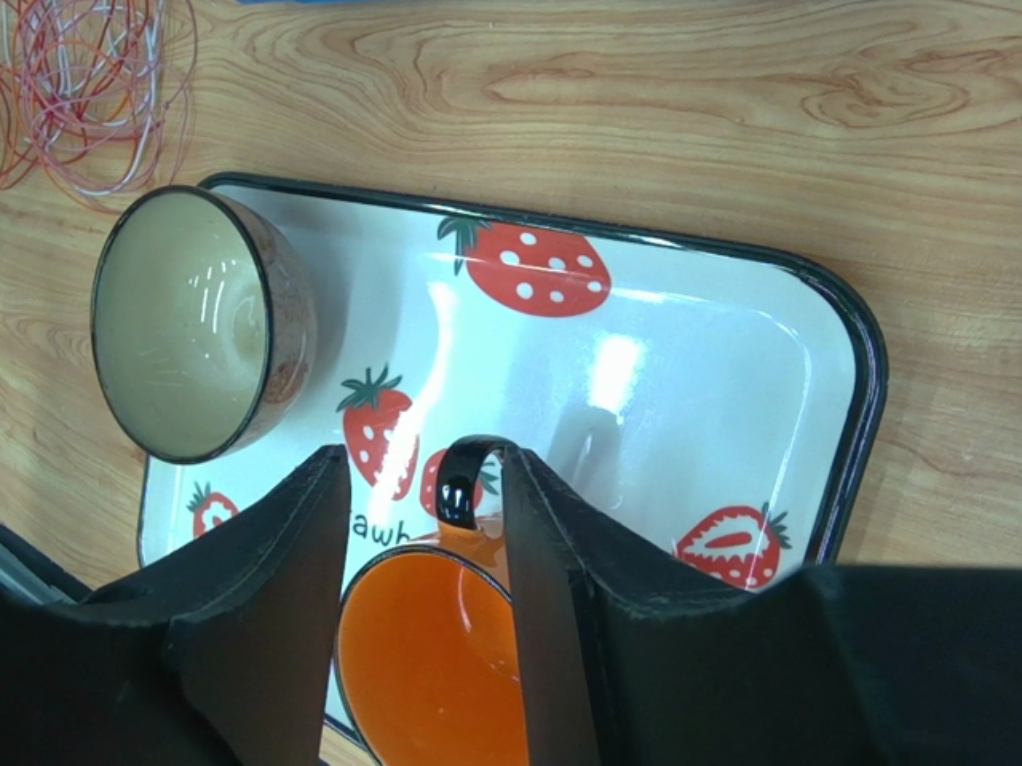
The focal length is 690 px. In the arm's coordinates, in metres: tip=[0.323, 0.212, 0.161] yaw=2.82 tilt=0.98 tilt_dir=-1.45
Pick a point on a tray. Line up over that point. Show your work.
Tray: at (692, 394)
Going straight down, the gripper lands at: (626, 412)
Offset right in the image ≈ 0.026 m
Offset up in the image ≈ 0.008 m
Image right, in the arm's axes = (cos(yaw), sin(yaw)) = (cos(2.82), sin(2.82)) = (-0.949, 0.316)
Image up, in the arm's axes = (-sin(yaw), cos(yaw)) = (-0.316, -0.949)
Move = offset right × image right + offset up × image up = 0.026 × (-0.949, 0.316) + 0.008 × (-0.316, -0.949) = (-0.027, 0.001) m
Goal = tip + move = (0.323, 0.212) + (-0.027, 0.001) = (0.296, 0.213) m
Distance to move = √((-0.027)² + 0.001²) = 0.027 m
Lined up before moving (within 0.02 m)? 0.027 ≥ 0.02, so no
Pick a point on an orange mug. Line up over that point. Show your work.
Orange mug: at (427, 658)
Going straight down, the gripper lands at: (626, 412)
Offset right in the image ≈ -0.066 m
Offset up in the image ≈ -0.099 m
Image right, in the arm's axes = (cos(yaw), sin(yaw)) = (cos(2.82), sin(2.82)) = (-0.949, 0.316)
Image up, in the arm's axes = (-sin(yaw), cos(yaw)) = (-0.316, -0.949)
Move = offset right × image right + offset up × image up = -0.066 × (-0.949, 0.316) + (-0.099) × (-0.316, -0.949) = (0.094, 0.073) m
Goal = tip + move = (0.323, 0.212) + (0.094, 0.073) = (0.417, 0.285) m
Distance to move = √(0.094² + 0.073²) = 0.119 m
Lined up before moving (within 0.02 m)? 0.119 ≥ 0.02, so no
